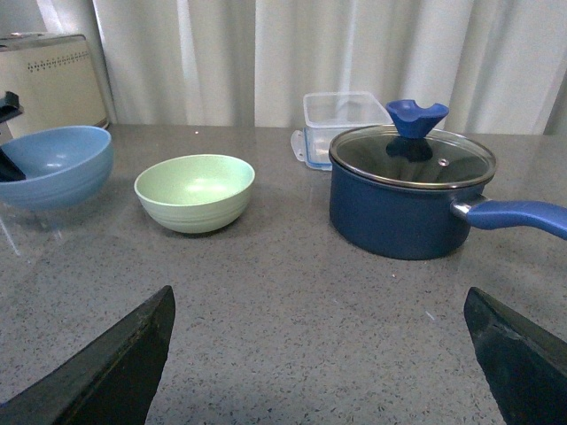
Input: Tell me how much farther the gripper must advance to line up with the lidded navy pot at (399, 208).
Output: That'd be 210 mm.
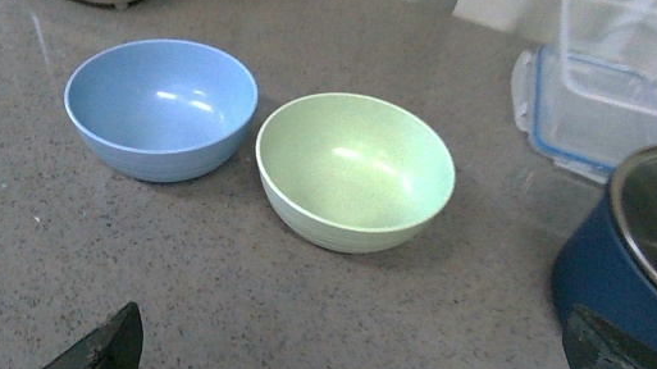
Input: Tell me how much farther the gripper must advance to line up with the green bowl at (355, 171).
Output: That'd be 282 mm.
